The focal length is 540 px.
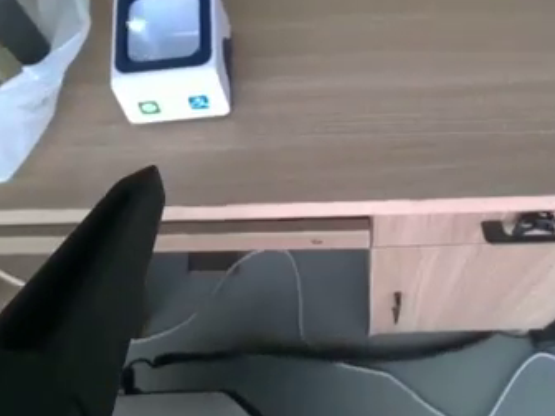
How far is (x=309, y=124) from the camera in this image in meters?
0.430

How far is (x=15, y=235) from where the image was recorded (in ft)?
1.609

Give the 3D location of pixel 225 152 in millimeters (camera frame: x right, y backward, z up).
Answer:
(-40, -428, 43)

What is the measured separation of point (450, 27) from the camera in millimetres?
461

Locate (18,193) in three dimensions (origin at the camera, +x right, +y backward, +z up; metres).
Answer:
(-0.196, -0.430, 0.011)

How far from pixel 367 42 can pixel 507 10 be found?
13.0cm

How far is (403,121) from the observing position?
16.62 inches

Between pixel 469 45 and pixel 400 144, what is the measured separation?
4.70 inches

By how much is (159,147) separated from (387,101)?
0.610 feet

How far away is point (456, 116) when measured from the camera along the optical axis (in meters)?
0.419

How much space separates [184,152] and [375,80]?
16.7 centimetres

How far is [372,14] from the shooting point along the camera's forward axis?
478 mm

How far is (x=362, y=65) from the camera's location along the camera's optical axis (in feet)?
1.485

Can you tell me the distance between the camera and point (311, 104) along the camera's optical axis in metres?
0.440

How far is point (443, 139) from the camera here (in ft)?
1.348

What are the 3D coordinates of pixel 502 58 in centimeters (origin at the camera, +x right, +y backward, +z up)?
(19.0, -43.9, 12.6)

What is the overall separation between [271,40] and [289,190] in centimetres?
15.4

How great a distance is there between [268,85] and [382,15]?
12.5 cm
